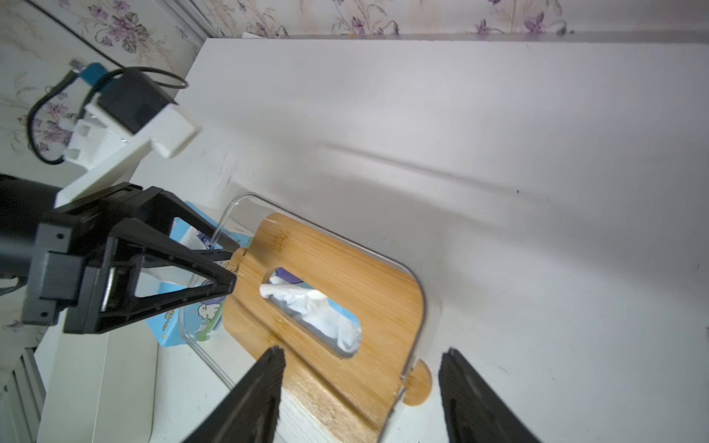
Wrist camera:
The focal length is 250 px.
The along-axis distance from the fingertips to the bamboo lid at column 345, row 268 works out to 83 mm.
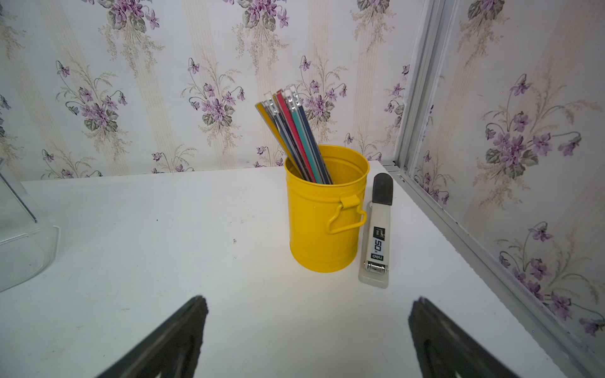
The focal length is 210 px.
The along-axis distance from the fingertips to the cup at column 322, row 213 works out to 120 mm.
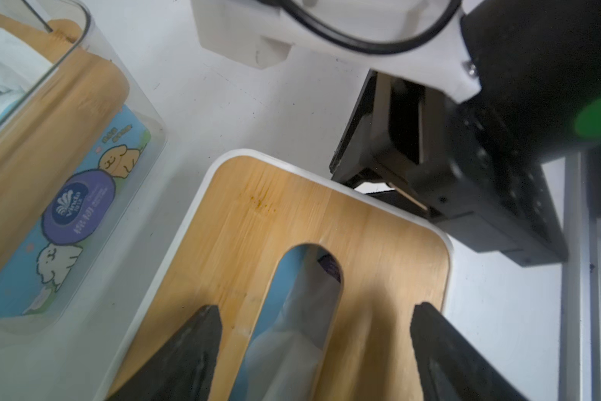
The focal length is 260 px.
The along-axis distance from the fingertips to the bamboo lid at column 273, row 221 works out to 28 mm.
